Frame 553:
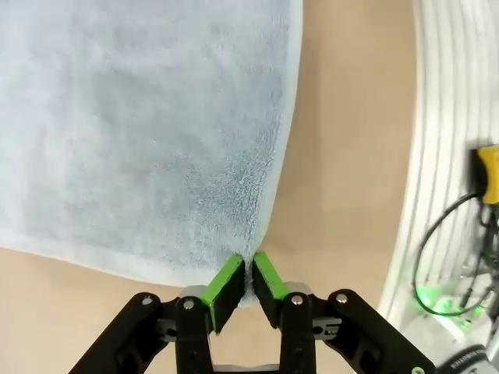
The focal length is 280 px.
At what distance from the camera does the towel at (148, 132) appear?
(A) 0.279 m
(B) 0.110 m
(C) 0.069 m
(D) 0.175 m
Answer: D
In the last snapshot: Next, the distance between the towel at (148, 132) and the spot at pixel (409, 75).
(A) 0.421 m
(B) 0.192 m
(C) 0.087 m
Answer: B
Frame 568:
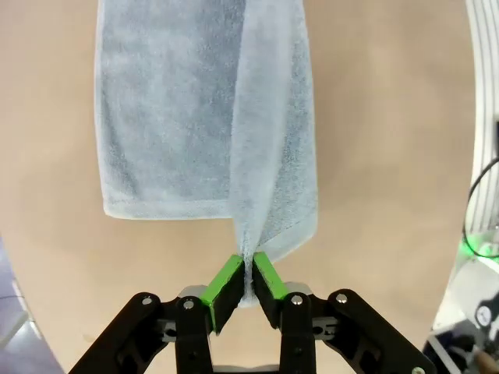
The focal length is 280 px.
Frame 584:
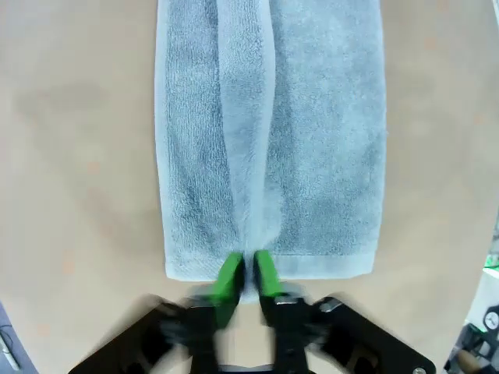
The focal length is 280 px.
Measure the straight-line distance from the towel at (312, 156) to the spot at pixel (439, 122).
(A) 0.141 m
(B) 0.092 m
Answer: A
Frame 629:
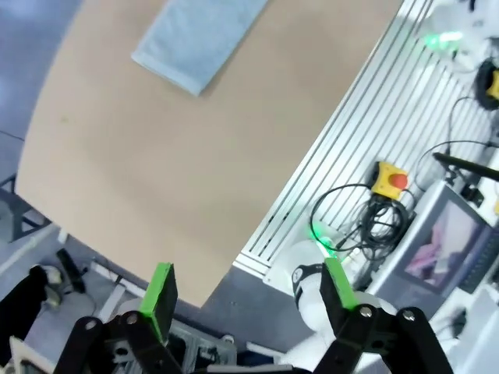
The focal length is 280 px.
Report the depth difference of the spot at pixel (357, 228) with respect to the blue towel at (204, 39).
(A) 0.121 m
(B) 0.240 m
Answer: B
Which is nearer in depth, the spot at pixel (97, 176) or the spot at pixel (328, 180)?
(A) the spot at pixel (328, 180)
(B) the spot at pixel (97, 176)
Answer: B
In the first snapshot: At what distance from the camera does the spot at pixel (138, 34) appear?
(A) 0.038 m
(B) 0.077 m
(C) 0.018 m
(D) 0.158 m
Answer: D
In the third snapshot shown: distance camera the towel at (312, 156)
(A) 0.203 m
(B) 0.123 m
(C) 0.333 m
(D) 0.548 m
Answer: A
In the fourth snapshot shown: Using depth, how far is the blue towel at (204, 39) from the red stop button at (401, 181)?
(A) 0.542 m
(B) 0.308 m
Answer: A
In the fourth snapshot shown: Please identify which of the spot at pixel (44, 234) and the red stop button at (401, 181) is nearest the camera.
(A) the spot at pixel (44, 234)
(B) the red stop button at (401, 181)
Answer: B
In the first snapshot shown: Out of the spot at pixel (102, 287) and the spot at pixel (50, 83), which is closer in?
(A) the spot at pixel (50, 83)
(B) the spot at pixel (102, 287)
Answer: A
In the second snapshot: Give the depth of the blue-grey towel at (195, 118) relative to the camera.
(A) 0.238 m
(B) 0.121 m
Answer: A
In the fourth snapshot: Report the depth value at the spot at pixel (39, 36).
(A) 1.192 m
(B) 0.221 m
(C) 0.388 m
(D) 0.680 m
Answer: A
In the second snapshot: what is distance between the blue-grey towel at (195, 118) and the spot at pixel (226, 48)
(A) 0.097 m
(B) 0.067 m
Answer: B
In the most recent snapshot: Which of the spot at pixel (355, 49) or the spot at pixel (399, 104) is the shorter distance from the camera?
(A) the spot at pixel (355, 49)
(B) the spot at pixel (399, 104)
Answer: A
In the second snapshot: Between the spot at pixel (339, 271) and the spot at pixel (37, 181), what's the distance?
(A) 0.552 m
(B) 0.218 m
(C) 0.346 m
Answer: C
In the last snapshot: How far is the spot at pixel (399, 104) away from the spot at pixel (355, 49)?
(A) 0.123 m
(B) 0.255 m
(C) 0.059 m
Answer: B
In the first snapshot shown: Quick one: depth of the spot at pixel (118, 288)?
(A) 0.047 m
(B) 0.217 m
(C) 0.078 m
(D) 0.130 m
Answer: B
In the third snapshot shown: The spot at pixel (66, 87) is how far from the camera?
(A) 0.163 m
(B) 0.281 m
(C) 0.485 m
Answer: A
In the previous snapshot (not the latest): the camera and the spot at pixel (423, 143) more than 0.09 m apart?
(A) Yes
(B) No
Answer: A
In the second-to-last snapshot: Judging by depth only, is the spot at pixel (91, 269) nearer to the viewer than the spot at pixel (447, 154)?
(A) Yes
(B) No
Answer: A
